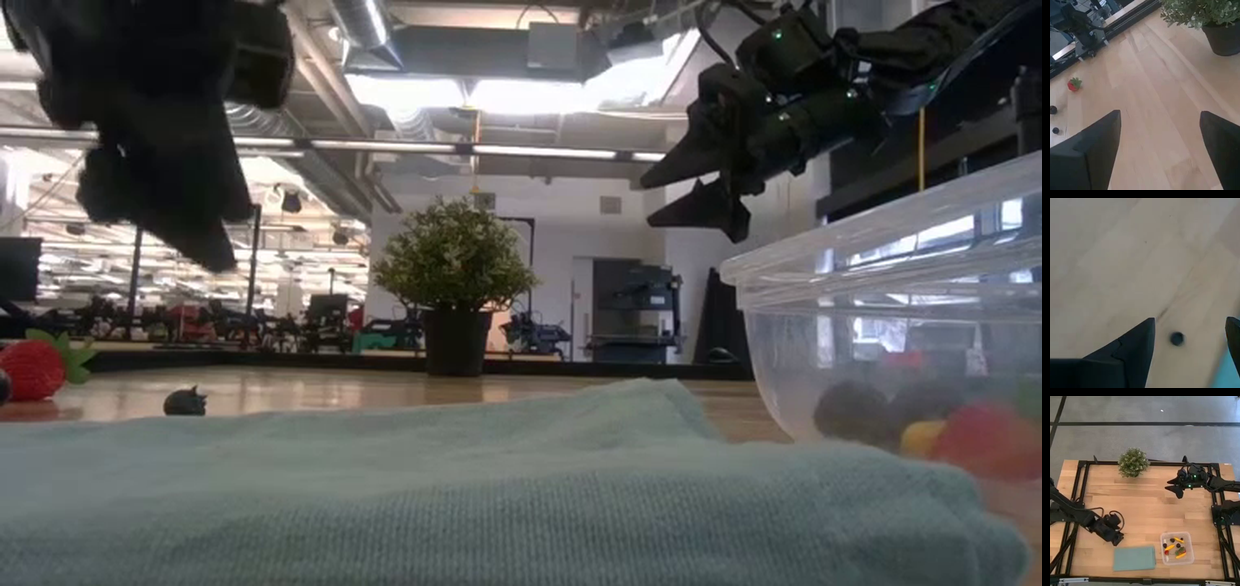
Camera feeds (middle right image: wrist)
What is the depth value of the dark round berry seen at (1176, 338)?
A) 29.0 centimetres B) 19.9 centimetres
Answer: B
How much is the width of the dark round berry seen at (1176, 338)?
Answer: 1.7 centimetres
